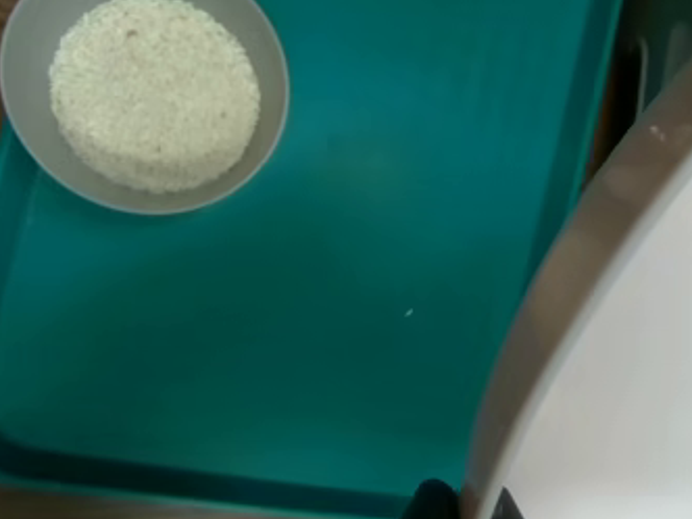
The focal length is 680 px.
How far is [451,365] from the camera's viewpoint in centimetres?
40.6

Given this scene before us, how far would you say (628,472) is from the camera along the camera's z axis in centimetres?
10.5

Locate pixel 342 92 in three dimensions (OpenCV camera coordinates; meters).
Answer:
(0.000, -0.094, 0.390)

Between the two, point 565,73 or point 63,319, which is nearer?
point 63,319

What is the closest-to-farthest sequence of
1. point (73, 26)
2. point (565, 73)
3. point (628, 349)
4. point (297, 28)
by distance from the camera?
point (628, 349) < point (73, 26) < point (297, 28) < point (565, 73)

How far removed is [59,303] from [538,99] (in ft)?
0.962

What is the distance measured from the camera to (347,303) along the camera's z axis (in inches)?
15.45

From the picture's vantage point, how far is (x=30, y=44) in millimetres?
331

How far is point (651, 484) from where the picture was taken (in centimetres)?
10.9

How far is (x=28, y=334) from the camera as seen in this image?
0.361m

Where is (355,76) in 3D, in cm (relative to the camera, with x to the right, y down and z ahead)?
(0.7, -10.4, 39.1)

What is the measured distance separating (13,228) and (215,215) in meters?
0.093

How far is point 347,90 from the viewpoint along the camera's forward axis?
39.1cm

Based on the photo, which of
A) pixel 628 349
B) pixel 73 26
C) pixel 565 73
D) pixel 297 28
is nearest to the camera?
pixel 628 349

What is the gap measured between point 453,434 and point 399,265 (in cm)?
10.9

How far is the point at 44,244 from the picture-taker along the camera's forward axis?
14.25 inches

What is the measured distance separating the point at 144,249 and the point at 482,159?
0.645 ft

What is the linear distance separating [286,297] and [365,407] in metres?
0.079

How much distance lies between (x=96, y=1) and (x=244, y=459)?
0.797 ft

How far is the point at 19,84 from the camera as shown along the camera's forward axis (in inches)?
12.86

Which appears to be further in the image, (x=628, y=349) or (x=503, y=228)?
(x=503, y=228)

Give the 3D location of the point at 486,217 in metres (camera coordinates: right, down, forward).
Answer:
(0.087, -0.026, 0.409)

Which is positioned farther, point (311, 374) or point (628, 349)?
point (311, 374)
